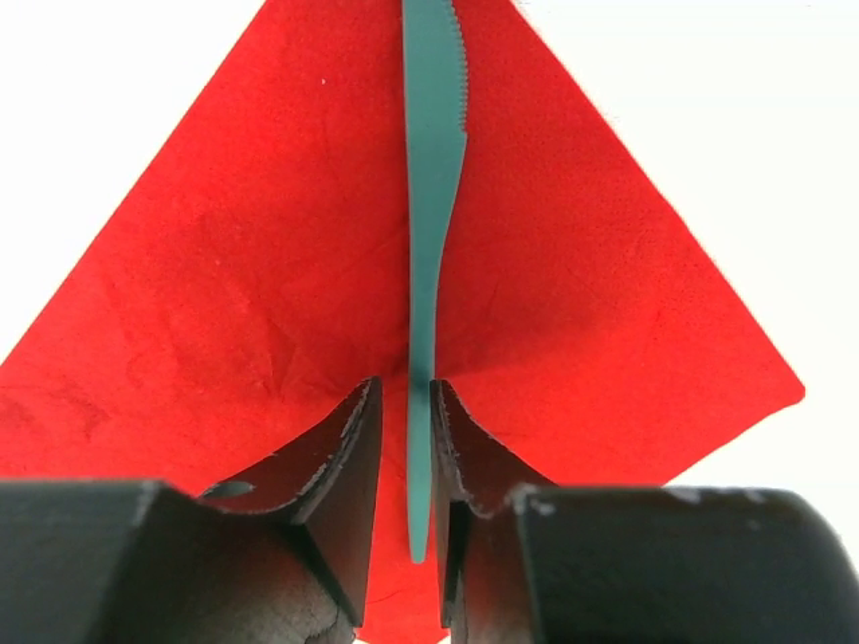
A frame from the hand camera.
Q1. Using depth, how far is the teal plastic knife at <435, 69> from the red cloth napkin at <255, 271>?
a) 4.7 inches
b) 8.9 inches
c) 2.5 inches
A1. c

